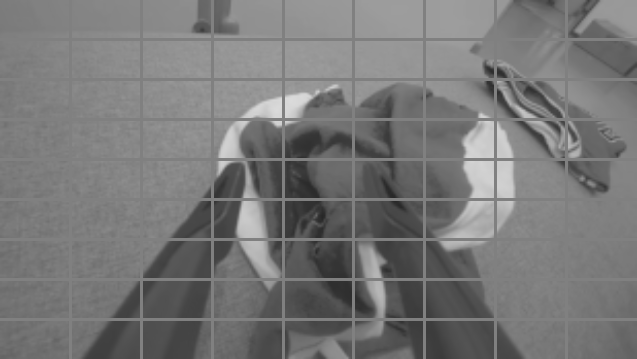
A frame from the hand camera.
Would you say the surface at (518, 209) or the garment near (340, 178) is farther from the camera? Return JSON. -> {"value": "surface at (518, 209)"}
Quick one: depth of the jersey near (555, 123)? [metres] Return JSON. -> {"value_m": 0.355}
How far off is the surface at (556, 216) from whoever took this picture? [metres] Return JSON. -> {"value_m": 0.278}
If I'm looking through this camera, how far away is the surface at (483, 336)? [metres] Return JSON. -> {"value_m": 0.059}
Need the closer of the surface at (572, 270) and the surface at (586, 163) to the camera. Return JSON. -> {"value": "surface at (572, 270)"}
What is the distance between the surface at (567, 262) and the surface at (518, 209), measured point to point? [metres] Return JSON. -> {"value_m": 0.053}
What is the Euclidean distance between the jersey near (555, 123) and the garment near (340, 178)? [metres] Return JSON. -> {"value_m": 0.360}
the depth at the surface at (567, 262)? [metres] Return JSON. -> {"value_m": 0.247}
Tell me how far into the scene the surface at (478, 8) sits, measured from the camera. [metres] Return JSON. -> {"value_m": 0.846}
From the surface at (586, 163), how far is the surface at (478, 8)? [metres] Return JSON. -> {"value_m": 0.720}
